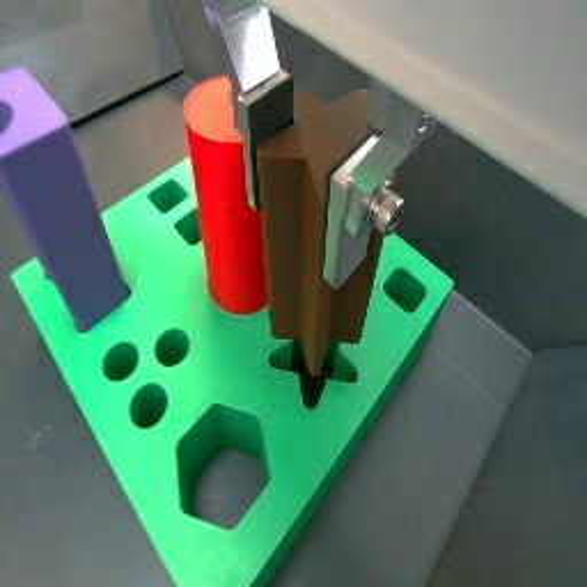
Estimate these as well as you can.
[request] Is the spot at pixel <122, 260> at less than 200 mm from the camera?
[reply] No.
[request] Compute the norm of the vector from the spot at pixel <303, 489> to the spot at pixel <122, 260>. I need it in millimeters. A rough figure will do. Reply in plain English.
[reply] The actual distance between the spot at pixel <303, 489> and the spot at pixel <122, 260> is close to 178 mm.
[request] I'd like the distance from the camera to the spot at pixel <303, 489>. I need it in millimeters. A rough figure will do. Reply in plain English.
[reply] In this image, the depth of the spot at pixel <303, 489> is roughly 189 mm.
